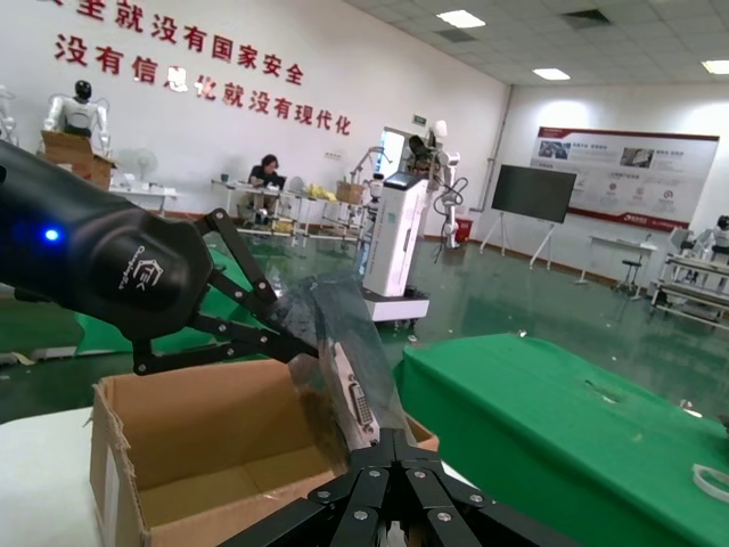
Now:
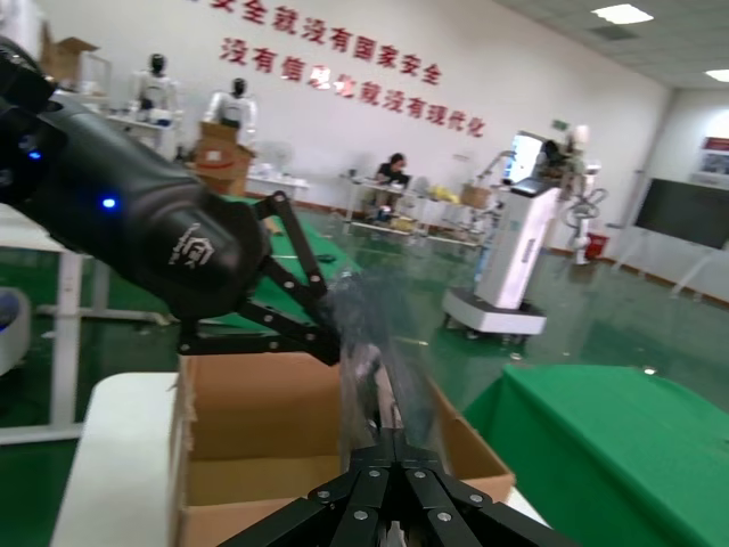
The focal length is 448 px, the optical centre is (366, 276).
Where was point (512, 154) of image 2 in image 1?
[380, 149]
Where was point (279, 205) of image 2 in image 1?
[220, 222]
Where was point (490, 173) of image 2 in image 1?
[361, 169]
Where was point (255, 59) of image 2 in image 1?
[99, 59]
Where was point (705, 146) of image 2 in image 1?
[539, 134]
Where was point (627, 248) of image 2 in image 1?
[488, 229]
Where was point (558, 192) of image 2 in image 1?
[427, 183]
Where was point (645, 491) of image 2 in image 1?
[533, 433]
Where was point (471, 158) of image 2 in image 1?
[342, 156]
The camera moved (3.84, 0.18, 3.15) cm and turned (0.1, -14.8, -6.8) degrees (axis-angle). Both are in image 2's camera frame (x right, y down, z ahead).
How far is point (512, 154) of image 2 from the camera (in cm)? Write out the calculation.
Same point in image 1: (380, 149)
Lens distortion: small
Corrected for the turn = (380, 149) rotated by (-0.1, 14.8, 6.8) degrees = (515, 154)
Shift in x = 515 - 512 = 3 px, too small to triangulate
Depth ≈ 661.8 cm
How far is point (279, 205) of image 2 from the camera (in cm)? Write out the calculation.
Same point in image 1: (220, 222)
Lens distortion: small
Corrected for the turn = (220, 222) rotated by (-0.1, 14.8, 6.8) degrees = (347, 216)
Shift in x = 347 - 279 = 68 px
Pixels from centre = 347 - 366 = -19 px
Depth = (focal length × move right - pixels from centre × move ahead) / shift = (448 × 3.84 - (-19) × 3.15) / 68 = (1720.32 - (-59.85)) / 68 = 1780.17 / 68 = 26.2 cm
